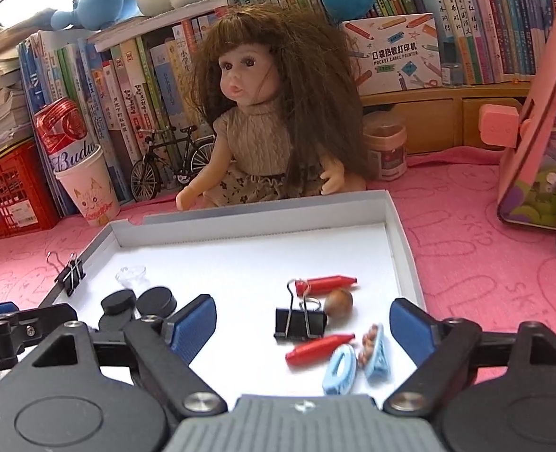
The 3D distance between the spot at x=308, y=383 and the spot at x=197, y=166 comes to 36 centimetres.
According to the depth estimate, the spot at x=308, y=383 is 20 centimetres from the camera.
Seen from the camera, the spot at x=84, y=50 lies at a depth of 42 centimetres.
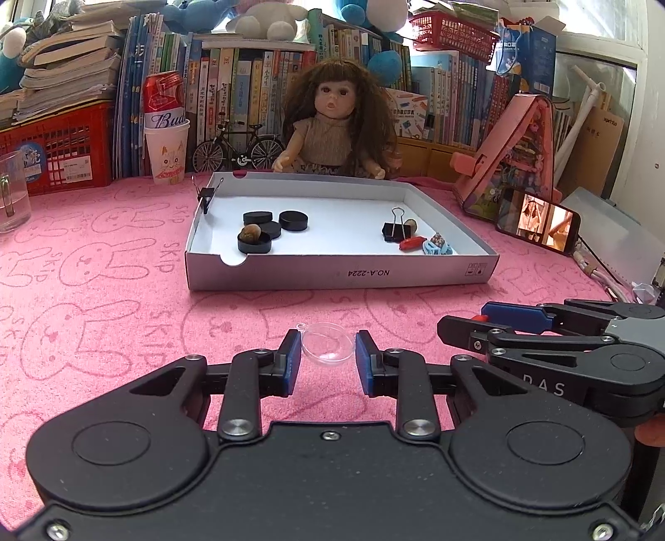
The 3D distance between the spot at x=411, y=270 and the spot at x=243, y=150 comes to 41 centimetres.
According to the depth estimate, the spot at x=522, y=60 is 58 centimetres from the camera.
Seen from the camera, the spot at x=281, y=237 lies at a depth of 33 centimetres.
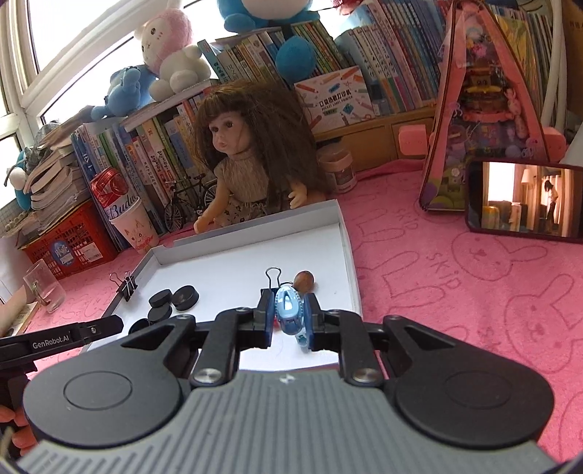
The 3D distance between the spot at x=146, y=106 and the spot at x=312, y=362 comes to 53 centimetres.
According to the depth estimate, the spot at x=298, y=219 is 36 centimetres from the camera.
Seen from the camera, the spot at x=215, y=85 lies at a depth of 43 centimetres.
